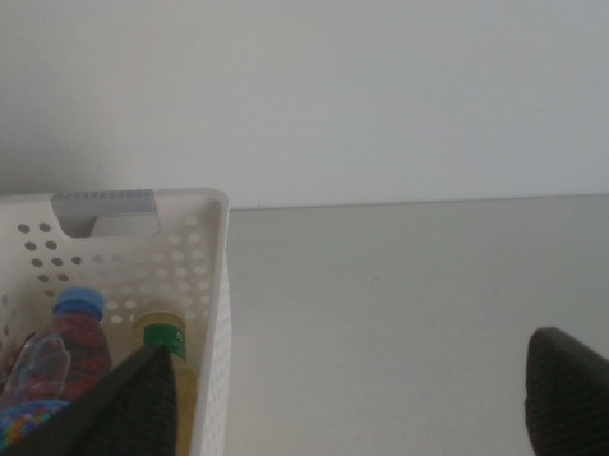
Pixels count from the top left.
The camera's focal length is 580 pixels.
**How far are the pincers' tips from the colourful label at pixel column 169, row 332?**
approx 38.9 centimeters

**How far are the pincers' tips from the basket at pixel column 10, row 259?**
approx 41.4 centimeters

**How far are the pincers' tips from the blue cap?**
approx 36.9 centimeters

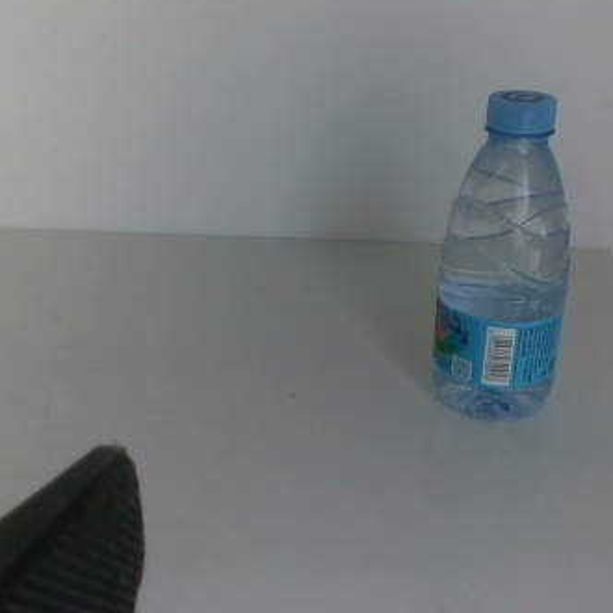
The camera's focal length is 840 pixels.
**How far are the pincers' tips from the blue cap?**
approx 29.3 centimeters

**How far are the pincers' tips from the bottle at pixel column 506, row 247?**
approx 29.7 centimeters

